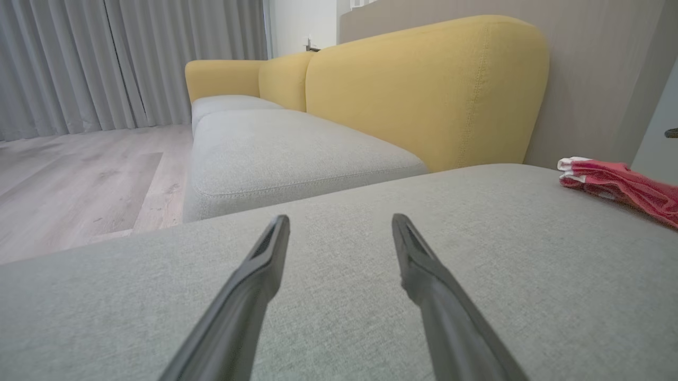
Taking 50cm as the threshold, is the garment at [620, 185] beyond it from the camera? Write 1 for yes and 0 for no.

0

